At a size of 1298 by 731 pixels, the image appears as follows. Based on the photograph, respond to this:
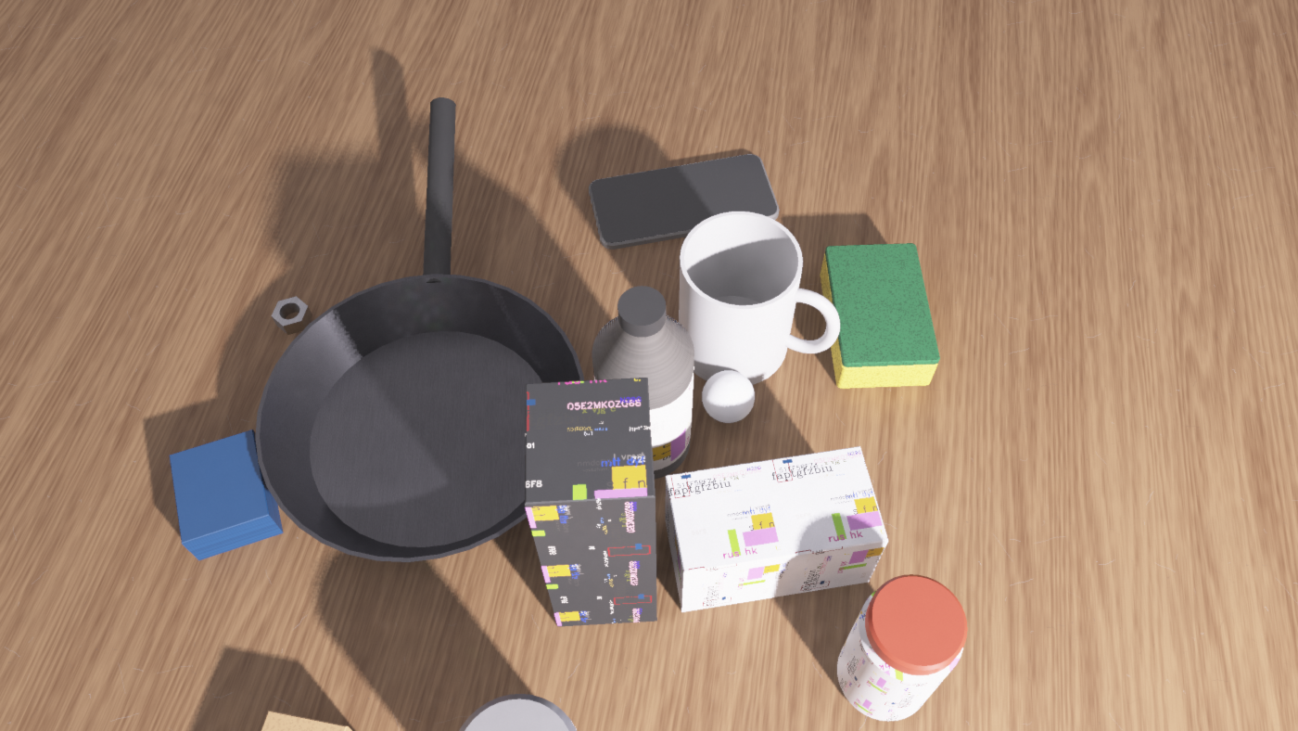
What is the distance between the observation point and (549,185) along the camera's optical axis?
3.070 feet

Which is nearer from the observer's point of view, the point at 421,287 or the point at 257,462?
the point at 257,462

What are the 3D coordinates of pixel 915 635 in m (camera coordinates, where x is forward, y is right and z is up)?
(0.600, 0.152, -0.155)

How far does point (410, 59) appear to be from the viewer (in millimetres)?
1022

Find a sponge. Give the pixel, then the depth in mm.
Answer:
(880, 315), 813 mm

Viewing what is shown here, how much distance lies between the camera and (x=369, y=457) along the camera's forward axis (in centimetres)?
79.1

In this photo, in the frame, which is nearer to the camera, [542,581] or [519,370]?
[542,581]

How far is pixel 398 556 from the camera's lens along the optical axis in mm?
711

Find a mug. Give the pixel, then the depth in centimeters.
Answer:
[744,275], 84.0 centimeters

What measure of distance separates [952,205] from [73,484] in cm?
74.5

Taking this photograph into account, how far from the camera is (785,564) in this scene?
68.1cm

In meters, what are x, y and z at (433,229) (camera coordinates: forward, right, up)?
(0.844, -0.173, 0.109)

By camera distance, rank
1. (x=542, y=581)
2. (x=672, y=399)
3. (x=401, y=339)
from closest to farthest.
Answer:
(x=672, y=399) < (x=542, y=581) < (x=401, y=339)

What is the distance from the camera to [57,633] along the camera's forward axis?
727mm

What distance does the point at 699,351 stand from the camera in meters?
0.799

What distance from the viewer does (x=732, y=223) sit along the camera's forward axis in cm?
78.5

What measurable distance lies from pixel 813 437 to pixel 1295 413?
0.372 m

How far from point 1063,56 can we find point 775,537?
24.43 inches

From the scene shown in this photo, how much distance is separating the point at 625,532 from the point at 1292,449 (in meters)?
0.538
